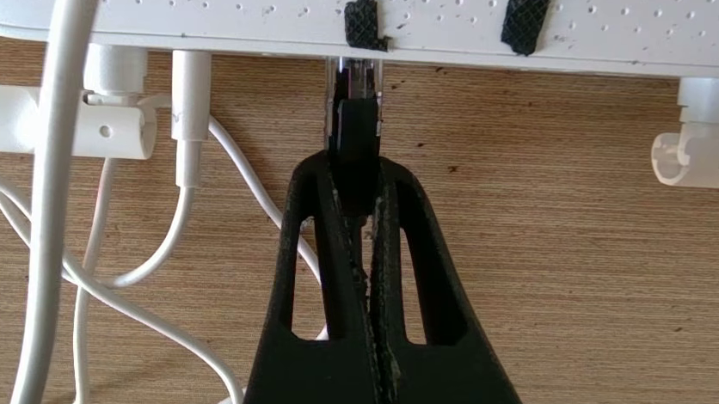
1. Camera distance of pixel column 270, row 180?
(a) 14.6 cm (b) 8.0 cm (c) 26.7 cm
a
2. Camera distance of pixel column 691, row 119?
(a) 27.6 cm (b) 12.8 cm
b
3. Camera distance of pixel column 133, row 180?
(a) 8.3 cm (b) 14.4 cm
b
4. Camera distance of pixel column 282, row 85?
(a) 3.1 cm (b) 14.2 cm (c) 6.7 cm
b
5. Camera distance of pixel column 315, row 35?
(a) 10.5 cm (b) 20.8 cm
a
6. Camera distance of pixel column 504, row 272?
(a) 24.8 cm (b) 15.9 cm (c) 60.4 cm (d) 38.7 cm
b
